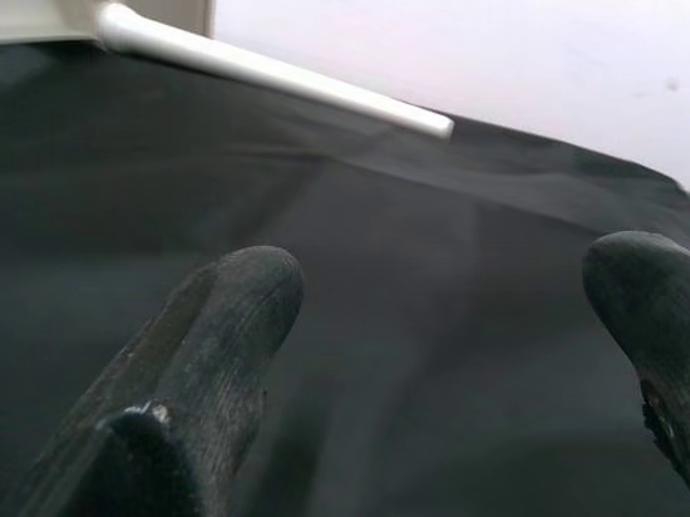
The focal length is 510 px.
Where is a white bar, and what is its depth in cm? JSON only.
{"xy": [123, 30], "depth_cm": 50.4}
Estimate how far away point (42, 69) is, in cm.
40.4
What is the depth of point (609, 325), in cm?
9.5
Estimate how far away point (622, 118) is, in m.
0.560
